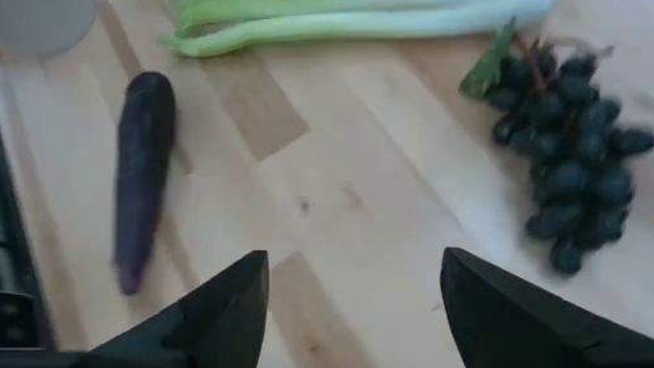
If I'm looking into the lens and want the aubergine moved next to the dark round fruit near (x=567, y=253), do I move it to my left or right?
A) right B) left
B
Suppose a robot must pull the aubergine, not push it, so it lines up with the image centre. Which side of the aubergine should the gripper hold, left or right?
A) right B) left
A
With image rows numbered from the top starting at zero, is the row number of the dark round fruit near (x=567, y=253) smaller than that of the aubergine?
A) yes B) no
B
